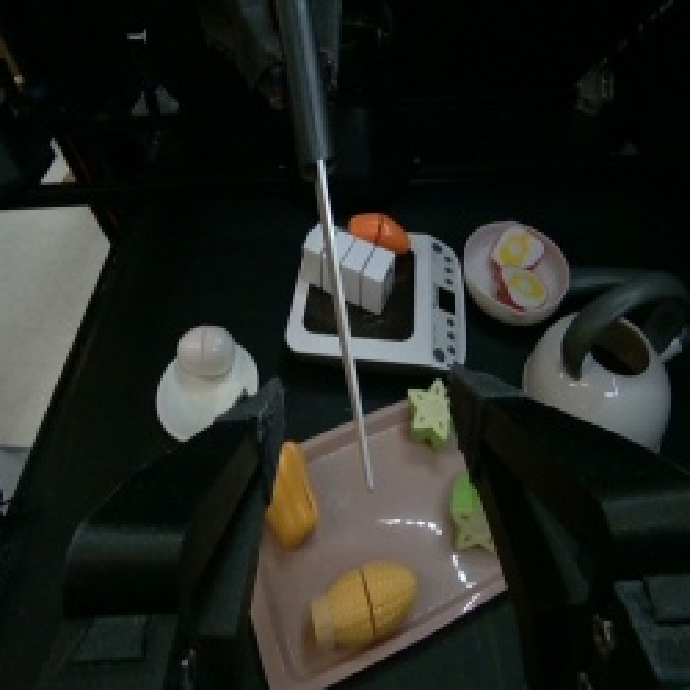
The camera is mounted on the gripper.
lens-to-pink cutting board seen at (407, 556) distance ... 0.37 meters.
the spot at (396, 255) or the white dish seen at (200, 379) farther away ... The spot at (396, 255).
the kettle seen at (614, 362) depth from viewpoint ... 0.44 meters.
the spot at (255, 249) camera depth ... 0.60 meters.
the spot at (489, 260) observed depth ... 0.58 meters.
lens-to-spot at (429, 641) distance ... 0.34 meters.
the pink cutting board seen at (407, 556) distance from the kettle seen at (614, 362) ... 0.26 meters.
